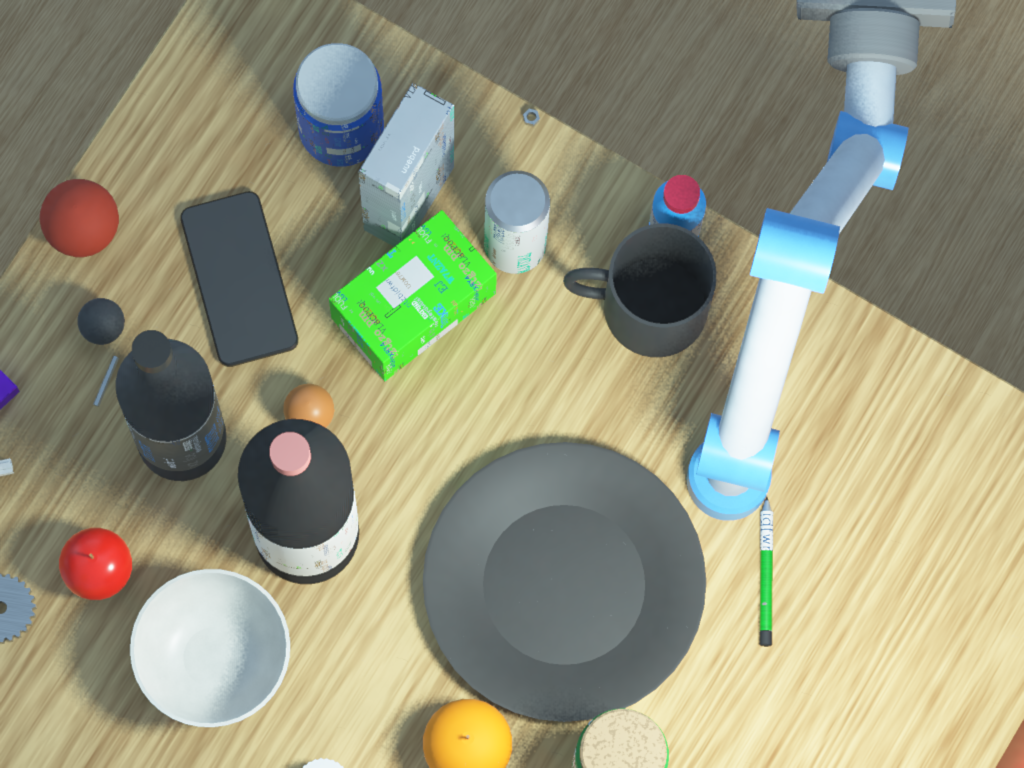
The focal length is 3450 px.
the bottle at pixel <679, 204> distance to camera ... 9.4 feet
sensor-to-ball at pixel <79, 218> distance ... 9.5 feet
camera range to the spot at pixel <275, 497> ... 8.6 feet
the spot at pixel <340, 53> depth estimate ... 9.4 feet
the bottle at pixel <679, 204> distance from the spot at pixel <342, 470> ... 1.3 feet
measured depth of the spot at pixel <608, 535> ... 9.5 feet
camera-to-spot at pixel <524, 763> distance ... 9.4 feet
